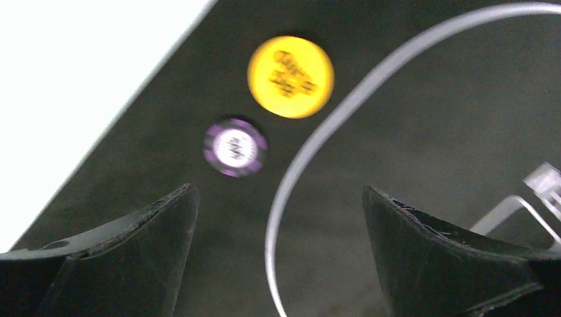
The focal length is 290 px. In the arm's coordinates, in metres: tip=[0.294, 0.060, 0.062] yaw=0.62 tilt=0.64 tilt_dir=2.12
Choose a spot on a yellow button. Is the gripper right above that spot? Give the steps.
Yellow button: pixel (291, 67)
Going straight down, the gripper lands at: (274, 165)
Error right in the picture ≈ 0.011 m
Error up in the picture ≈ 0.067 m
Picture right, in the arm's axes = (cos(yaw), sin(yaw)) = (cos(0.62), sin(0.62)) = (0.814, 0.581)
Picture up, in the arm's axes = (-sin(yaw), cos(yaw)) = (-0.581, 0.814)
Move = error right × picture right + error up × picture up = 0.011 × (0.814, 0.581) + 0.067 × (-0.581, 0.814) = (-0.030, 0.061) m
New position = tip + move = (0.294, 0.060) + (-0.030, 0.061) = (0.264, 0.121) m
Length of the move = √((-0.030)² + 0.061²) = 0.068 m
Lined up (within 0.02 m)? 0.068 ≥ 0.02, so no
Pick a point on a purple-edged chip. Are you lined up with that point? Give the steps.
Purple-edged chip: pixel (234, 141)
Going straight down, the gripper lands at: (274, 165)
Error right in the picture ≈ -0.027 m
Error up in the picture ≈ 0.018 m
Picture right, in the arm's axes = (cos(yaw), sin(yaw)) = (cos(0.62), sin(0.62)) = (0.814, 0.581)
Picture up, in the arm's axes = (-sin(yaw), cos(yaw)) = (-0.581, 0.814)
Move = error right × picture right + error up × picture up = -0.027 × (0.814, 0.581) + 0.018 × (-0.581, 0.814) = (-0.032, -0.001) m
New position = tip + move = (0.294, 0.060) + (-0.032, -0.001) = (0.262, 0.059) m
Length of the move = √((-0.032)² + (-0.001)²) = 0.032 m
Lined up (within 0.02 m)? 0.032 ≥ 0.02, so no
